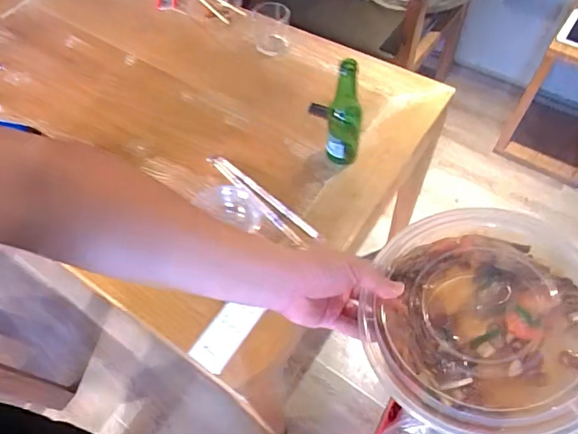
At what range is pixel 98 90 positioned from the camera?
2.887 ft

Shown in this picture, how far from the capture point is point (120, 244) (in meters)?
0.37

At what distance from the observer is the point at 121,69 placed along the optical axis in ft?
2.91

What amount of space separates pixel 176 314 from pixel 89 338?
876mm

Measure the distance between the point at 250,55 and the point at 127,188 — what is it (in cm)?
62.3

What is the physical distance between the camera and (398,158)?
0.76m

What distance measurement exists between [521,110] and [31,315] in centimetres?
179.0

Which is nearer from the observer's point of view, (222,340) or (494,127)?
(222,340)

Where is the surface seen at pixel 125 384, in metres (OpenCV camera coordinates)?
(-0.477, 0.489, 1.264)

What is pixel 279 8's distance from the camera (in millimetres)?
850

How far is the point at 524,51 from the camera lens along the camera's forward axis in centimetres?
152.0

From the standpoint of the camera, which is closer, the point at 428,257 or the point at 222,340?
the point at 428,257

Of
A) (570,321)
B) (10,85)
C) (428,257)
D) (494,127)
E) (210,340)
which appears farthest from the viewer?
(494,127)

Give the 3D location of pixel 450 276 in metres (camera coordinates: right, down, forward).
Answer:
(0.186, 0.068, 0.495)

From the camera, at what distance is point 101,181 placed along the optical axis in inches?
14.10

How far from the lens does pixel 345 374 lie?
4.080 feet

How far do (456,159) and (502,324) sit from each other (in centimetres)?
126.6

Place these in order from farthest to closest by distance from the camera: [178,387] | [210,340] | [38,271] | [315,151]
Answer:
1. [38,271]
2. [178,387]
3. [315,151]
4. [210,340]

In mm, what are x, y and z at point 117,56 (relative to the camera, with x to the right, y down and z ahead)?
(-364, -340, 918)

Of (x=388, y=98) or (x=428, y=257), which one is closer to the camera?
(x=428, y=257)

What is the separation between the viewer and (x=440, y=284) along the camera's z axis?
19.36 inches

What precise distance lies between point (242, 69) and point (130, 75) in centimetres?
23.1

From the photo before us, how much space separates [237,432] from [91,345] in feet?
1.75
